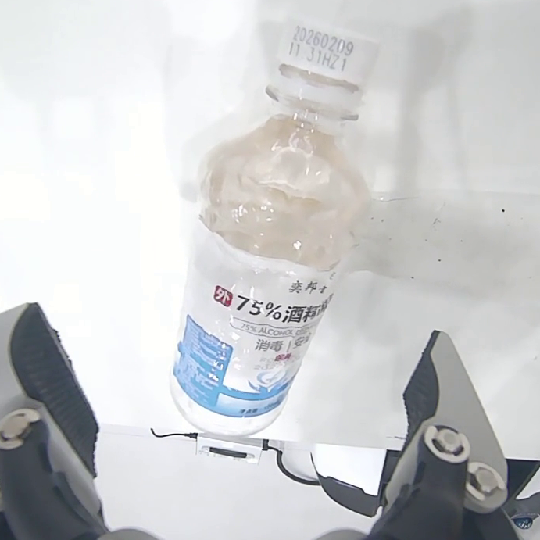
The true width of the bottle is 5.9 centimeters.
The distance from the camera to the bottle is 12.5 centimeters.
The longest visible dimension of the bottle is 16.5 centimeters.
